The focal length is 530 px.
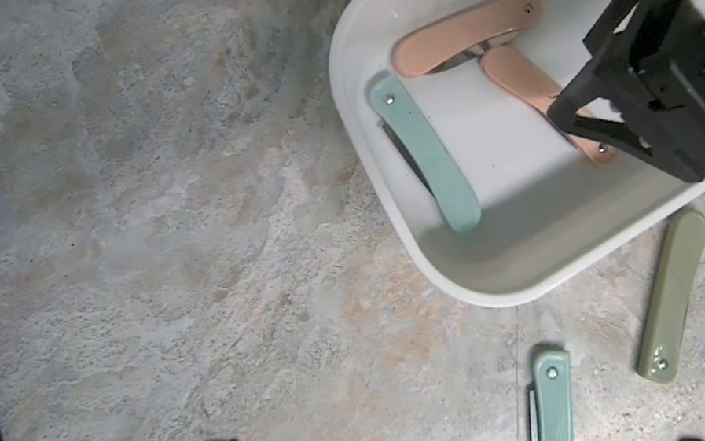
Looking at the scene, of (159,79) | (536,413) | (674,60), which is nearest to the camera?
(674,60)

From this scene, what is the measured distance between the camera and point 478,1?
0.998 ft

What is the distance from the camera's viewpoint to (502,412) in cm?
30.0

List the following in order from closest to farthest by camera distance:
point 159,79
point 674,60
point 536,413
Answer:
point 674,60 → point 536,413 → point 159,79

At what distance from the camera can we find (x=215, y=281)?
1.011 feet

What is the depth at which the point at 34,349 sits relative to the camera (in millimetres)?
309

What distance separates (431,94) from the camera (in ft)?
1.014

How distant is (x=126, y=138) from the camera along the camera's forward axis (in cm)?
31.4

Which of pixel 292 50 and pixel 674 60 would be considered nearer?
pixel 674 60

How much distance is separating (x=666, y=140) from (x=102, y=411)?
297 millimetres

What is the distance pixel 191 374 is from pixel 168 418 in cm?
2.2

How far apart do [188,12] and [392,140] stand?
0.136m

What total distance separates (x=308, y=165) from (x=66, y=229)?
12.7cm

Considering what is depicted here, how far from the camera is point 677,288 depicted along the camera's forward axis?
28.9 cm

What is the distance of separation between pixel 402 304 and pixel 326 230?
0.058 meters

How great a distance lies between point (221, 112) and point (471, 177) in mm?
147

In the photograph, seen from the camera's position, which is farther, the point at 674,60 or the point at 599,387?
the point at 599,387

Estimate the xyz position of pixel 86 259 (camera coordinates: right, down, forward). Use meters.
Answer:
(-0.134, 0.016, 0.311)

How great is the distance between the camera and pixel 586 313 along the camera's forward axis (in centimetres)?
30.1

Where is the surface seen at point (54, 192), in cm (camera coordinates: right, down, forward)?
(-15.2, -1.7, 31.3)

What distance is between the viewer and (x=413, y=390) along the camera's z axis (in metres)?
0.302

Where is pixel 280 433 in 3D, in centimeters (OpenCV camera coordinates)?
(-3.4, 10.3, 30.3)
